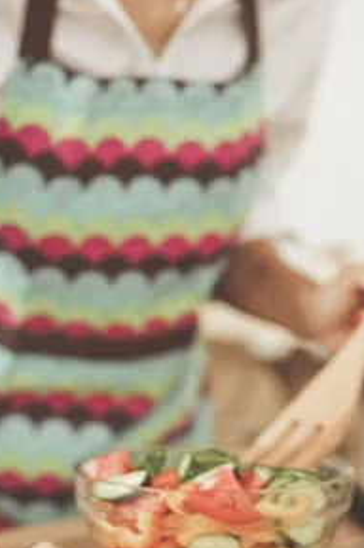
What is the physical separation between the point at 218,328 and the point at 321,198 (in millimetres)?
573

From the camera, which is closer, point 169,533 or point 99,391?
point 169,533

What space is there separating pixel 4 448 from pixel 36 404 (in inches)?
1.9

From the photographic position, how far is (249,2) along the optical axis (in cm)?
117

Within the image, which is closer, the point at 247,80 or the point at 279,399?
the point at 247,80

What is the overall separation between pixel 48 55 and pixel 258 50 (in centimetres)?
23

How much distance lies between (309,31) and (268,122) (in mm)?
100

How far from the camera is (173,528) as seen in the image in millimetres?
771

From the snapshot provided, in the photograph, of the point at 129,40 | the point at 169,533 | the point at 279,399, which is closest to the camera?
the point at 169,533

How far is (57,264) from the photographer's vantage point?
1.11m

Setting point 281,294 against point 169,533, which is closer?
point 169,533

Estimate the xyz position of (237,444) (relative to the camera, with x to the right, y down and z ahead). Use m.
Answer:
(0.04, 0.13, 1.00)

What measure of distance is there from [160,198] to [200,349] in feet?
0.74

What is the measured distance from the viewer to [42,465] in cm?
116

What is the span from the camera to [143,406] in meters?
1.21

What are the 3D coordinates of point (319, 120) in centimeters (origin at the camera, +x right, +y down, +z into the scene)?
(22, -24, 199)

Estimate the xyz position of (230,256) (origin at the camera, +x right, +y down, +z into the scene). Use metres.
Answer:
(0.05, -0.02, 1.30)

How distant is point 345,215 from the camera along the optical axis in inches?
78.7

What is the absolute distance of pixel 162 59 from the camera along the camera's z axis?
1113 mm

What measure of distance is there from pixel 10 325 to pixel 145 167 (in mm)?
182

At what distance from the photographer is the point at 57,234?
110 cm

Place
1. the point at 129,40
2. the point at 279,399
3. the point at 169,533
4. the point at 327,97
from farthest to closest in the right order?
the point at 279,399, the point at 327,97, the point at 129,40, the point at 169,533

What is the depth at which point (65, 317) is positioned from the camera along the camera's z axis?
113cm
